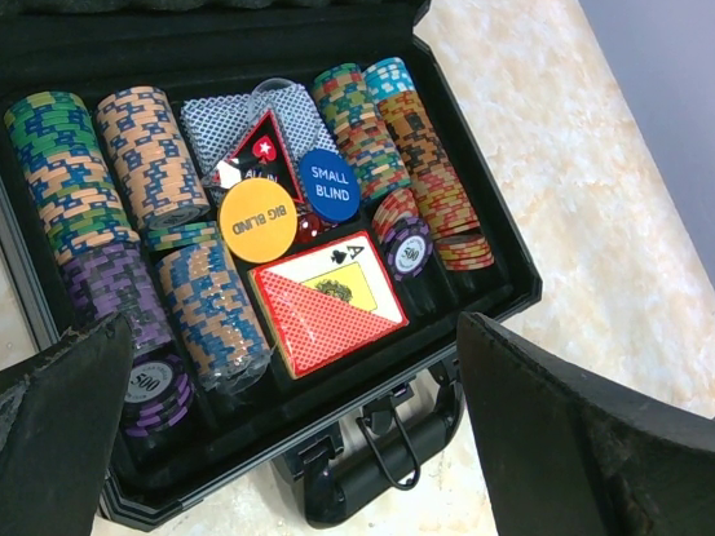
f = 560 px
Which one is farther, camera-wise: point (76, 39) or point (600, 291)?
point (600, 291)
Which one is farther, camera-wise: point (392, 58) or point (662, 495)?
point (392, 58)
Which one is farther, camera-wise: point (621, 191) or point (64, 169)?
point (621, 191)
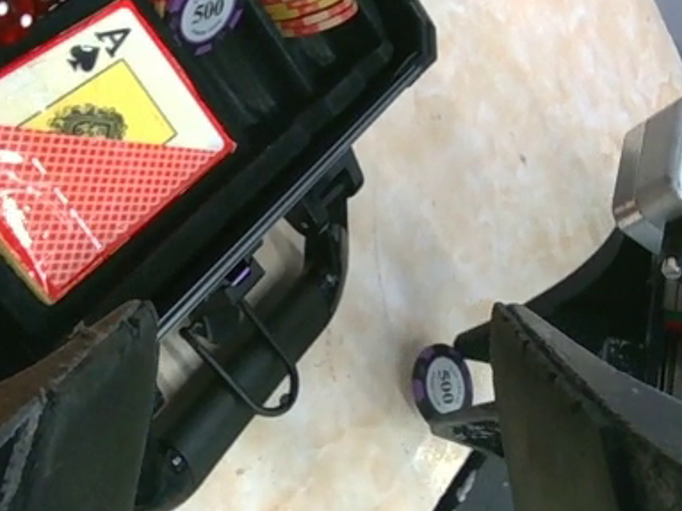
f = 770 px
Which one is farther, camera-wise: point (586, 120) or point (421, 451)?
point (586, 120)
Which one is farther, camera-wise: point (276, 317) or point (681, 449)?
point (276, 317)
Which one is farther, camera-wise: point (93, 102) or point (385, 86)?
point (385, 86)
